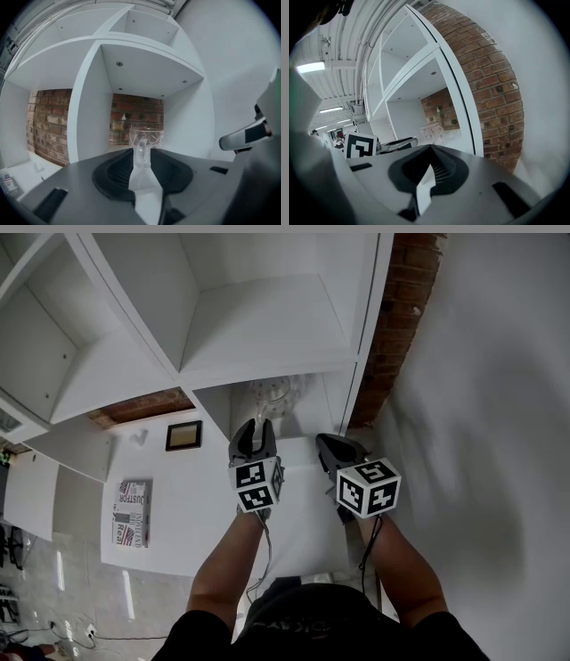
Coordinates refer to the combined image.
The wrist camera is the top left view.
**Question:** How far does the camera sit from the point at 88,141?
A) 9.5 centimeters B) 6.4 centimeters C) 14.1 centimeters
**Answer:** A)

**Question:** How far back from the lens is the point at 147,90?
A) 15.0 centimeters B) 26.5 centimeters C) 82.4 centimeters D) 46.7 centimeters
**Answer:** B)

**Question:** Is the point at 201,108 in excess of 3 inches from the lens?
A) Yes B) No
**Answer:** A)

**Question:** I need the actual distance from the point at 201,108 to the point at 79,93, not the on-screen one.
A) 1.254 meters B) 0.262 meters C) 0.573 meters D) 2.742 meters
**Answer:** B)

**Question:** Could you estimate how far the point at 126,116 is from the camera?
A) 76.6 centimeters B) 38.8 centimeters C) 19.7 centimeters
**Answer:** B)

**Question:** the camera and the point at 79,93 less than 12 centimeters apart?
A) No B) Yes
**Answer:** B)

